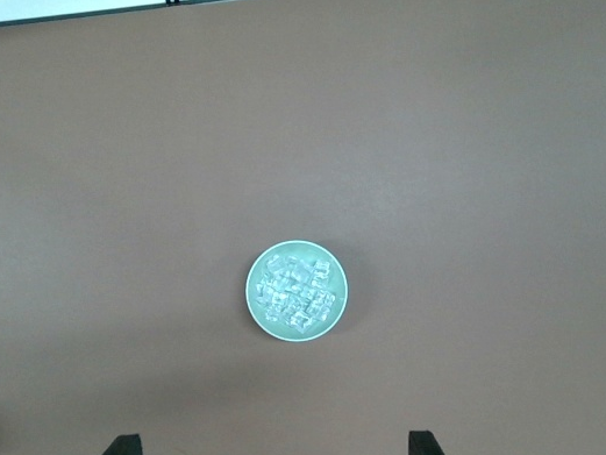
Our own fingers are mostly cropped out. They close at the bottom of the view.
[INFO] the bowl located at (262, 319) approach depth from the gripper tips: 44 cm
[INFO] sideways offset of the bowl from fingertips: left by 4 cm
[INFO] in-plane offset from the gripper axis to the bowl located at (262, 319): left by 4 cm, then down by 5 cm
